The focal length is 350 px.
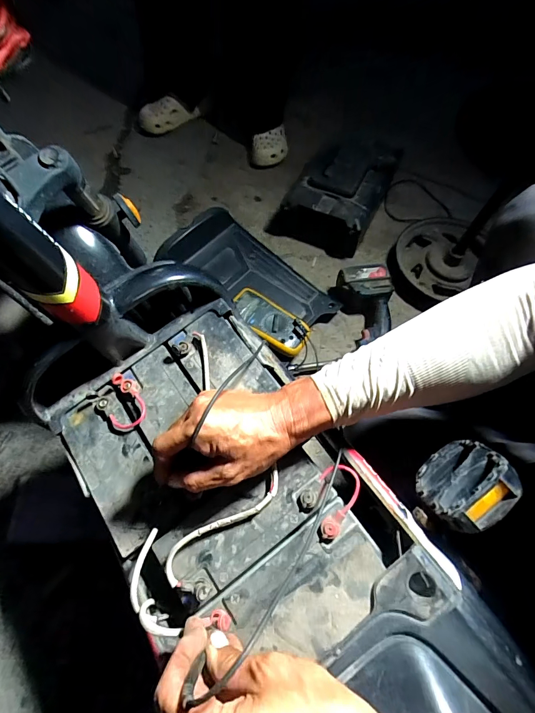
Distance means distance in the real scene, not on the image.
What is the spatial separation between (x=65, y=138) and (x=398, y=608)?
131.0 centimetres

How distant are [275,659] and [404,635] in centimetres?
10.7

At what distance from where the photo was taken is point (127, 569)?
0.353 meters

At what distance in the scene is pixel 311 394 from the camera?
1.067 ft

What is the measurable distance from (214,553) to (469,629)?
21.3cm

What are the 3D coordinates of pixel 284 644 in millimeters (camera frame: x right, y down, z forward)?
(14, 240, 293)

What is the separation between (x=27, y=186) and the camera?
33.3cm

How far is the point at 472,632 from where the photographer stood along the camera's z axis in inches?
10.14

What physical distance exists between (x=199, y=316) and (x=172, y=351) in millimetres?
52

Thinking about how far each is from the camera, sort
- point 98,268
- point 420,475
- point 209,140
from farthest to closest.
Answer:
point 209,140
point 98,268
point 420,475

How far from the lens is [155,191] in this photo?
0.954m

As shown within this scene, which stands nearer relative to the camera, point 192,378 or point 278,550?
point 278,550

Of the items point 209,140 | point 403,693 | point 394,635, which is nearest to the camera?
point 403,693

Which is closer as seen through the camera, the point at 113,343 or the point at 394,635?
the point at 394,635

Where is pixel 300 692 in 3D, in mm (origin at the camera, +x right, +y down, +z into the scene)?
(20, 203, 213)

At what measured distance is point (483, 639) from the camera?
257mm

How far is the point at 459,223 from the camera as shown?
86.8cm

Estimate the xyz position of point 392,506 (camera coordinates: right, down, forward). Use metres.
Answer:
(0.114, 0.137, 0.323)

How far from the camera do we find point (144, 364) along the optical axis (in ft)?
1.365

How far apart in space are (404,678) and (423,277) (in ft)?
2.464

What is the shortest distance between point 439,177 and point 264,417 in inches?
36.26

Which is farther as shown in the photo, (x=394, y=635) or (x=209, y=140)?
(x=209, y=140)

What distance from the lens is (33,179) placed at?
0.338m
